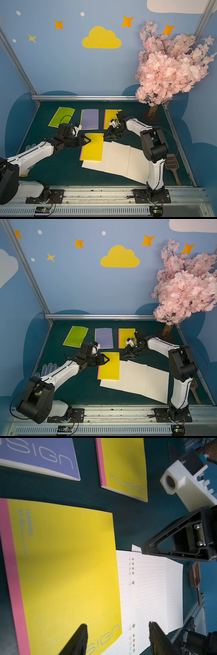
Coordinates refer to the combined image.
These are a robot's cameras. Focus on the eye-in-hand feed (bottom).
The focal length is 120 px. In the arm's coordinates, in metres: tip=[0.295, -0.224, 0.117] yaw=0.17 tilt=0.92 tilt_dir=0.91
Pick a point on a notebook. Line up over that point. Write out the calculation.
Notebook: pixel (63, 569)
Where the gripper would land: (69, 597)
Gap right in the picture: about -0.009 m
Gap up in the picture: about 0.036 m
Picture right, in the arm's axes = (cos(yaw), sin(yaw)) = (cos(0.17), sin(0.17)) = (0.986, 0.169)
Picture up, in the arm's axes = (-sin(yaw), cos(yaw)) = (-0.169, 0.986)
Move = gap right * picture right + gap up * picture up = -0.009 * (0.986, 0.169) + 0.036 * (-0.169, 0.986) = (-0.015, 0.034) m
Target = tip + move = (0.295, -0.224) + (-0.015, 0.034) = (0.280, -0.190) m
Distance to move = sqrt((-0.015)^2 + 0.034^2) = 0.037 m
Lined up to begin with (within 0.02 m)? 0.037 >= 0.02, so no
